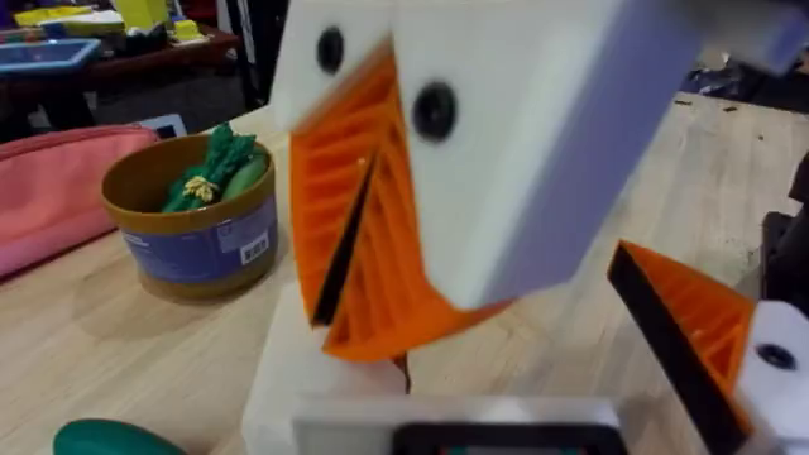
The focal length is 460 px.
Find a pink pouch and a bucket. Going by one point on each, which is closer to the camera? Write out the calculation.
Pink pouch: pixel (54, 164), depth ≈ 44.5 cm
Bucket: pixel (204, 248), depth ≈ 35.8 cm
Depths: 35.8 < 44.5
Answer: bucket
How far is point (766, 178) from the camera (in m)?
0.582
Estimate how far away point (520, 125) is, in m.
0.074
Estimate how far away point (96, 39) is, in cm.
136.1
